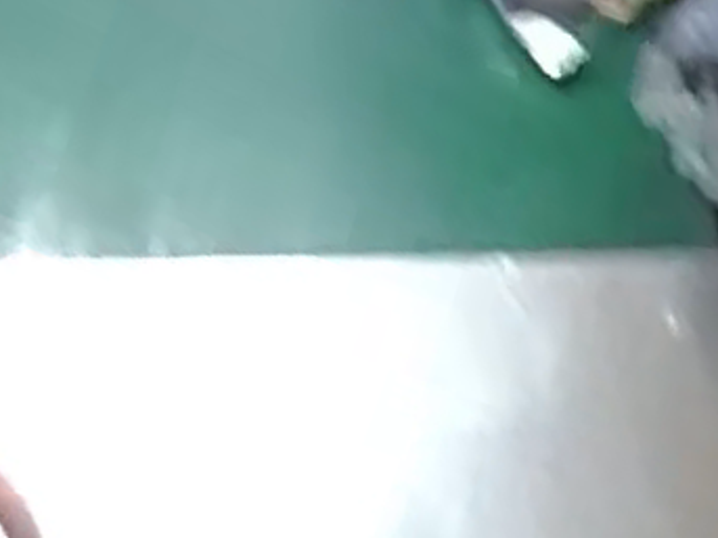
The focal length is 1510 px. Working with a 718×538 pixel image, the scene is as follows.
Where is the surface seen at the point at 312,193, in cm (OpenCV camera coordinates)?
(-3.0, -5.2, 105.9)

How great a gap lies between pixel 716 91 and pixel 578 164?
23.1cm

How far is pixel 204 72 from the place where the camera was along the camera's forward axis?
1.106 m

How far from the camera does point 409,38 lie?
1.052m

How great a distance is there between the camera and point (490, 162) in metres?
1.015

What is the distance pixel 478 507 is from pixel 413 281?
0.144 metres

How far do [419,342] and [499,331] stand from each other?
4.3cm

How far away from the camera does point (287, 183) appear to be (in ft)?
3.502

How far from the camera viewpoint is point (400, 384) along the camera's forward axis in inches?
32.24

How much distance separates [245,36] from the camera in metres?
1.106

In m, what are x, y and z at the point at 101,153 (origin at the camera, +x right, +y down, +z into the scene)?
(-0.176, -0.081, 1.107)

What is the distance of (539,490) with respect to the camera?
0.773 metres

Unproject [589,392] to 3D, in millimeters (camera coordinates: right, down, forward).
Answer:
(123, 67, 812)

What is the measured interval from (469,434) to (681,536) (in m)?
0.122

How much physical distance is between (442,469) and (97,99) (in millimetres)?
464

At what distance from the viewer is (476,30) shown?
1.031m

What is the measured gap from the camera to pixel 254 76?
3.594 feet
